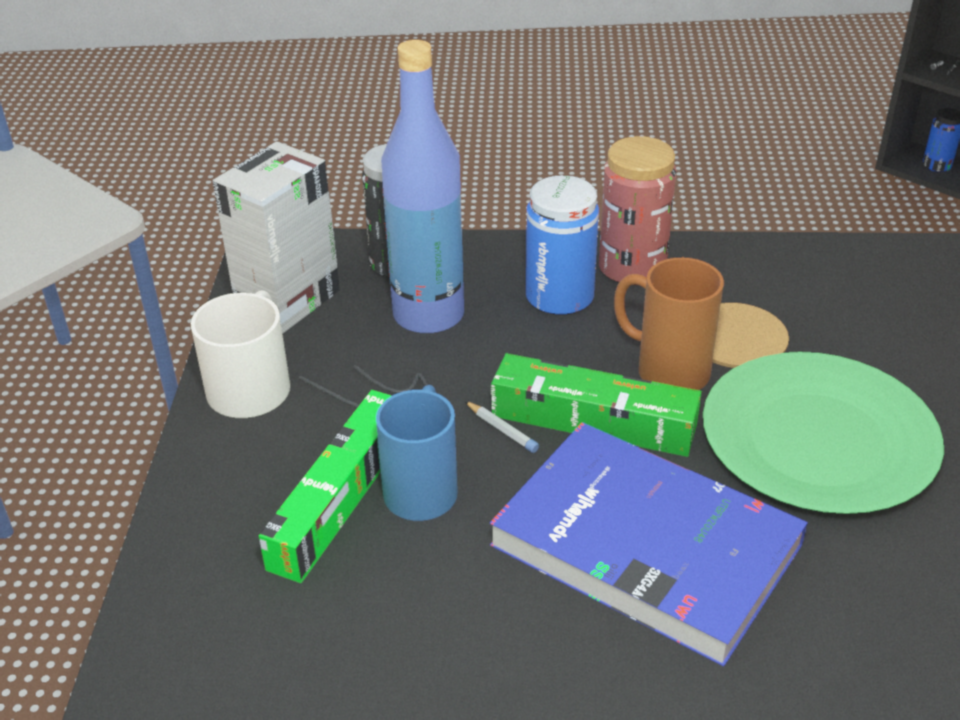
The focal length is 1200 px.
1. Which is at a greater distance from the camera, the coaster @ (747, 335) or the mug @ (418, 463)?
the coaster
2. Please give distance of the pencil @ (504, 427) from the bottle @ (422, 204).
22.8 cm
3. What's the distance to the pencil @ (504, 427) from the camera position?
113.1 cm
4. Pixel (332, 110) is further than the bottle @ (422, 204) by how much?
212.1 cm
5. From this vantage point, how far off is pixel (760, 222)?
282.7 cm
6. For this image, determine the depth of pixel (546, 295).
125.8 cm
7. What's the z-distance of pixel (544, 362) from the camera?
114.9 cm
